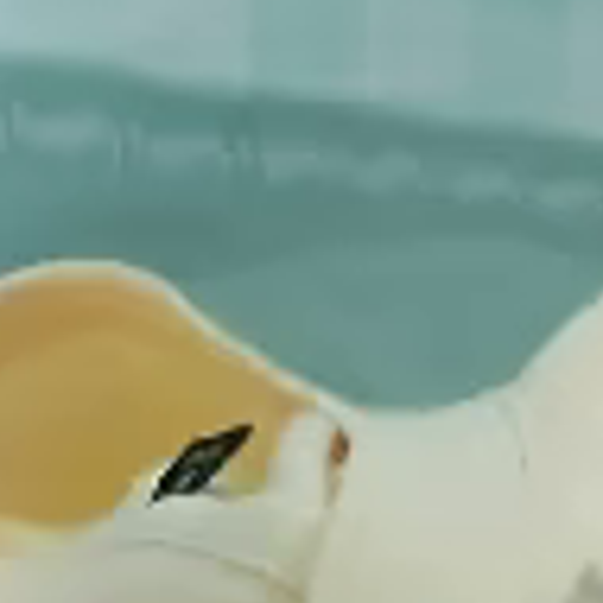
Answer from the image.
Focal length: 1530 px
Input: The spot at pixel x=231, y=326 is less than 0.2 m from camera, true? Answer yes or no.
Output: no
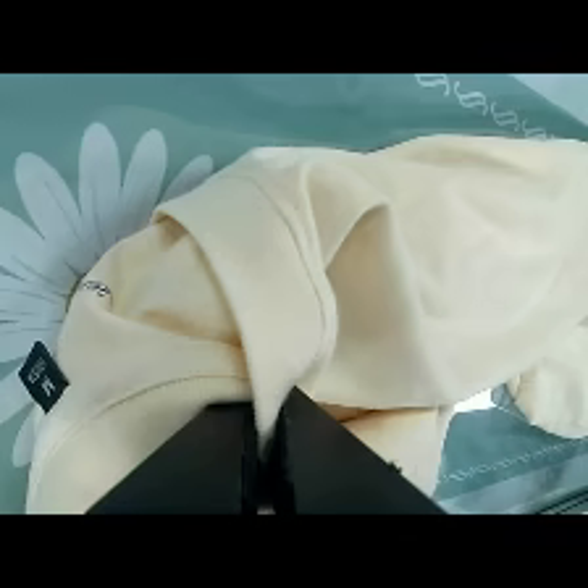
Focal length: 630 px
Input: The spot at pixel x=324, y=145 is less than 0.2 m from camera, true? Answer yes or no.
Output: no
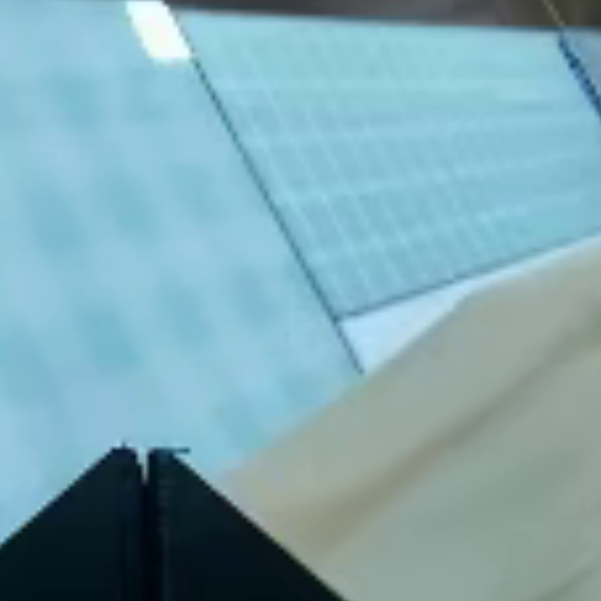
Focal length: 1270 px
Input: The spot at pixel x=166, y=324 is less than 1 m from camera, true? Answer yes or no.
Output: yes
